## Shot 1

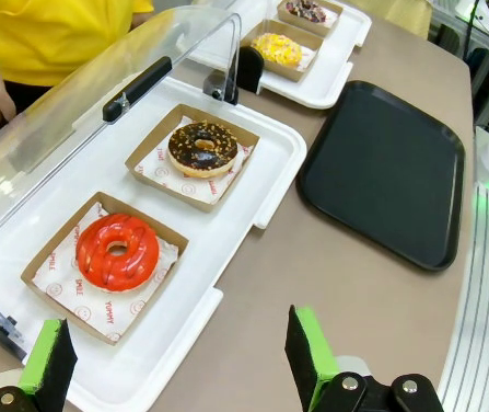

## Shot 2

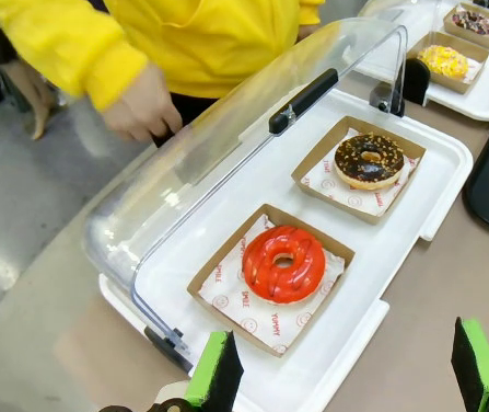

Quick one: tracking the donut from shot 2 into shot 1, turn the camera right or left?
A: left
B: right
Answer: A
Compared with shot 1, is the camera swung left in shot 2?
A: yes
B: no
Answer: A
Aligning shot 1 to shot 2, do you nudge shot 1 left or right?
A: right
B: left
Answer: A
